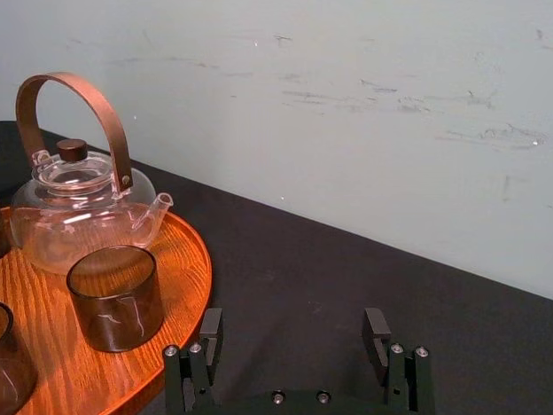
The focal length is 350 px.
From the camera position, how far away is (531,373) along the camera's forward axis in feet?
0.929

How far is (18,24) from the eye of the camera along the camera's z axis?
64.3 cm

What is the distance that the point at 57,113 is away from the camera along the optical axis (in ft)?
2.353

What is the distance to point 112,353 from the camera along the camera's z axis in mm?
279

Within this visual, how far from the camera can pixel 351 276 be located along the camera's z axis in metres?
0.384

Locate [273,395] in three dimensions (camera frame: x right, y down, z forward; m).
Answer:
(-0.001, 0.068, 0.123)

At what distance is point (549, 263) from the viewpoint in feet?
1.171

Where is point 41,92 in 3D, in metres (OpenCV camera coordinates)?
(-0.479, -0.234, 0.716)

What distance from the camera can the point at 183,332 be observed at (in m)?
0.301

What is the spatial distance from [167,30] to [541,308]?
22.04 inches

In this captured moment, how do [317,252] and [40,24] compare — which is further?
[40,24]

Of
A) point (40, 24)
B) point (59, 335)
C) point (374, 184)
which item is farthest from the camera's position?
point (40, 24)

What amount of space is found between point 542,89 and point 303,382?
32.1 cm

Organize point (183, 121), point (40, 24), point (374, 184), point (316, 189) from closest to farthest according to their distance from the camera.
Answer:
point (374, 184)
point (316, 189)
point (183, 121)
point (40, 24)

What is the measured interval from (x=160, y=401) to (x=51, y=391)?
0.261 ft

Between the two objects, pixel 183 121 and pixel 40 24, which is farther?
pixel 40 24

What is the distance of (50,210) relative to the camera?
0.328 m

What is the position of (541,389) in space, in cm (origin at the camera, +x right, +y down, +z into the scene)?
(21.2, 14.6, 27.1)

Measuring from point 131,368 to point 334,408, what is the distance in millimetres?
208

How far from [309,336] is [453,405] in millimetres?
121

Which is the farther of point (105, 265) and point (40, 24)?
point (40, 24)

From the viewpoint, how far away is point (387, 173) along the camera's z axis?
1.327 feet

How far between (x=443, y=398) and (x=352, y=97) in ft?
0.988
